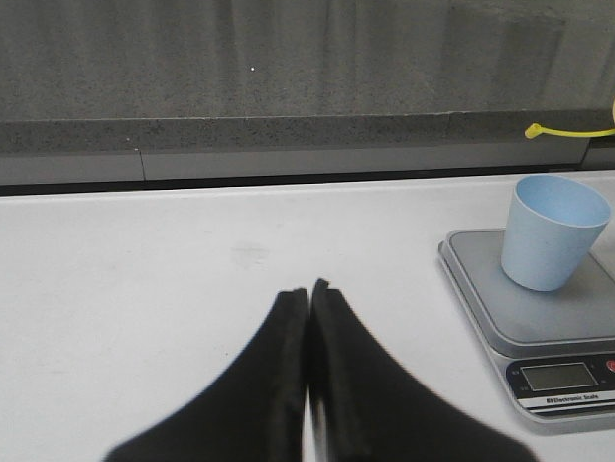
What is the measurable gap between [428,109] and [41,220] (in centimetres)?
46.7

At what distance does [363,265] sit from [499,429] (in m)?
0.197

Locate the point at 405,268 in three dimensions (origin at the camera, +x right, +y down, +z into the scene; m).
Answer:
(0.101, 0.039, 0.506)

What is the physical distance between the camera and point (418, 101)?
2.002ft

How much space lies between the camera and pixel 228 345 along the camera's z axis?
42.1 centimetres

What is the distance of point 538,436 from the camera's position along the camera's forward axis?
0.364 meters

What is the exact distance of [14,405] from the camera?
0.370m

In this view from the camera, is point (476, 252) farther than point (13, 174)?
No

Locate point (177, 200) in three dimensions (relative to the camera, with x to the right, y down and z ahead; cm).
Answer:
(-15.8, -3.7, 58.9)

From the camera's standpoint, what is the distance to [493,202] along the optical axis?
1.998 feet

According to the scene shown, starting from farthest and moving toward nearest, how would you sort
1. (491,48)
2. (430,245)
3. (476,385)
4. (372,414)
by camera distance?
(491,48) > (430,245) > (476,385) > (372,414)

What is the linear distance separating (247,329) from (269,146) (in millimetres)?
239

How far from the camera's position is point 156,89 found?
60.8 cm

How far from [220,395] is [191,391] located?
0.336 metres

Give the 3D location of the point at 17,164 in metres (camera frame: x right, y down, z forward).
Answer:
(-0.335, -0.077, 0.564)

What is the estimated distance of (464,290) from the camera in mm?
451

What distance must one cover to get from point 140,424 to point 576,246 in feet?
1.179

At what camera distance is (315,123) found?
571 millimetres

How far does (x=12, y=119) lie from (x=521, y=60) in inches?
27.99

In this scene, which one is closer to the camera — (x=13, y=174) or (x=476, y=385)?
(x=476, y=385)

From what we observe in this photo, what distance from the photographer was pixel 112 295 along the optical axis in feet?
1.517

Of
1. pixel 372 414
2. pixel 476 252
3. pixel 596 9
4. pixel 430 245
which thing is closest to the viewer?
pixel 372 414

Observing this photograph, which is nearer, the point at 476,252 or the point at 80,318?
the point at 80,318
